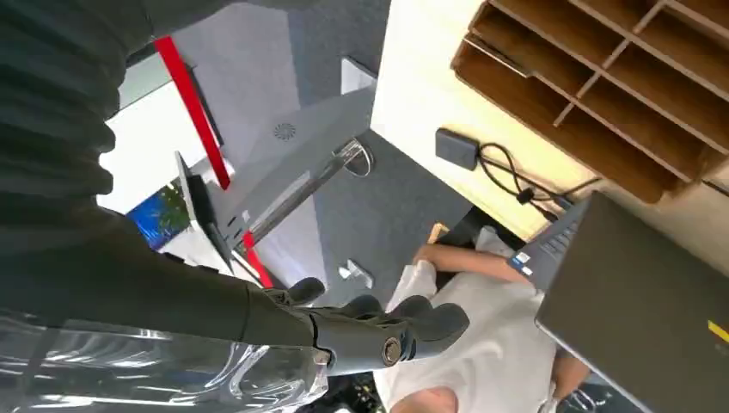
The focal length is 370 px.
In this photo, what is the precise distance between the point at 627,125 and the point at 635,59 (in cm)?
5.1

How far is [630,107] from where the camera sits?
0.297 m

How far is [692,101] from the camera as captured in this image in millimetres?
272

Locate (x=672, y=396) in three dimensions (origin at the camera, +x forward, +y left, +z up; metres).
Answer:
(0.292, -0.245, -0.148)

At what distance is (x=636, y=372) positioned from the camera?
297 mm

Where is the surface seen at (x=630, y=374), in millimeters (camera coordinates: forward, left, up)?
(293, -212, -132)

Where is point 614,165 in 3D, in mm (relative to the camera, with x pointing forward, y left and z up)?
(305, -207, 36)

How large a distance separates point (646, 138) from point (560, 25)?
0.111m

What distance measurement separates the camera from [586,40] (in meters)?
0.287

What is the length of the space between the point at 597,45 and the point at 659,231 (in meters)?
0.287

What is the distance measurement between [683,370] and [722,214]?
18.8cm

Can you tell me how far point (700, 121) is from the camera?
0.263 m

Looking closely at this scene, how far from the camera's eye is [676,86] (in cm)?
27.7

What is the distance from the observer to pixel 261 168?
1436 millimetres

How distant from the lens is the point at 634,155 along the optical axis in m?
0.312

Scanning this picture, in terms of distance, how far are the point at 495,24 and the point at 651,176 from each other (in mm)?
182

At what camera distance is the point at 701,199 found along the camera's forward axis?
1.301 feet
